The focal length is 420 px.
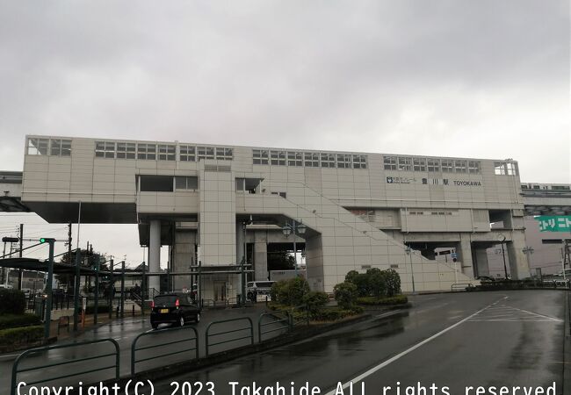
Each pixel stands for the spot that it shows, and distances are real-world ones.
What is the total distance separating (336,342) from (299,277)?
9805 millimetres

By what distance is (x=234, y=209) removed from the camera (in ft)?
149

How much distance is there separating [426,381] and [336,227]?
41760 millimetres

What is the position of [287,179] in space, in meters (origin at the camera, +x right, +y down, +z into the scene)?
(0.35, -2.88, 66.94)

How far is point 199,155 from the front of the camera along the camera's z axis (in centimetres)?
6378

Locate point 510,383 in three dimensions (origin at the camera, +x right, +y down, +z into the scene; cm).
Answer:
(419, 346, 780)

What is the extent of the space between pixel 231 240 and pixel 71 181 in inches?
1037

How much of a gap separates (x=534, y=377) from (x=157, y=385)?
763 centimetres

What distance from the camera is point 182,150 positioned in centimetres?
6303

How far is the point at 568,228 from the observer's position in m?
60.1

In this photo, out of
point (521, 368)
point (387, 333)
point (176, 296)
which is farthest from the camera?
point (176, 296)

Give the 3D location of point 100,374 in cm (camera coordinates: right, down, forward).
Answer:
(-427, 409, 968)

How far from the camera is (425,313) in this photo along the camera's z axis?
2362 cm

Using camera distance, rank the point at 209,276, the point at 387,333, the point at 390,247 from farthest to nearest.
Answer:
the point at 390,247 > the point at 209,276 > the point at 387,333

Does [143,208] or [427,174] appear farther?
[427,174]

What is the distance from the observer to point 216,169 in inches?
1863

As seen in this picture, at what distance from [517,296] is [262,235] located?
40253mm

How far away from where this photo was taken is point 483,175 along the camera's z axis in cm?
7462

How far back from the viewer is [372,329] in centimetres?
1747

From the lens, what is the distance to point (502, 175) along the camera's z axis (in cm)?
7556

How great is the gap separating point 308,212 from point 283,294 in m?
26.1

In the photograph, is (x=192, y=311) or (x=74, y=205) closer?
(x=192, y=311)

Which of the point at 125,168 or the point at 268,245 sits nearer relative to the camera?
the point at 125,168
